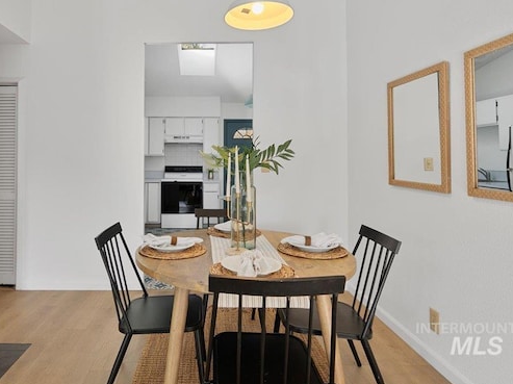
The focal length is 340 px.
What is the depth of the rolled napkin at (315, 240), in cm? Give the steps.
Edges: (283, 240), (341, 240)
Actual size ≈ 30.4 cm
Size in the image = 341 - 283 = 58 px
Distance = focal length * actual size / size in the image = 340 * 30.4 / 58 = 178.2 cm
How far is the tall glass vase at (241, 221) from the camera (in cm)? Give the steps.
Edges: (242, 184), (244, 249)
Actual size ≈ 34.9 cm
Size in the image = sqrt((244 - 242)^2 + (249 - 184)^2) = 65 px
Distance = focal length * actual size / size in the image = 340 * 34.9 / 65 = 182.6 cm
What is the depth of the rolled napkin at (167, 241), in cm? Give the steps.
Edges: (143, 237), (200, 242)
Actual size ≈ 31.7 cm
Size in the image = sqrt((200 - 143)^2 + (242 - 237)^2) = 57 px
Distance = focal length * actual size / size in the image = 340 * 31.7 / 57 = 189.1 cm
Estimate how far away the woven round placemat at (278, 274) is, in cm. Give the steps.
Edges: (210, 269), (294, 272)
Actual size ≈ 35.3 cm
Size in the image = sqrt((294 - 210)^2 + (272 - 269)^2) = 84 px
Distance = focal length * actual size / size in the image = 340 * 35.3 / 84 = 142.9 cm
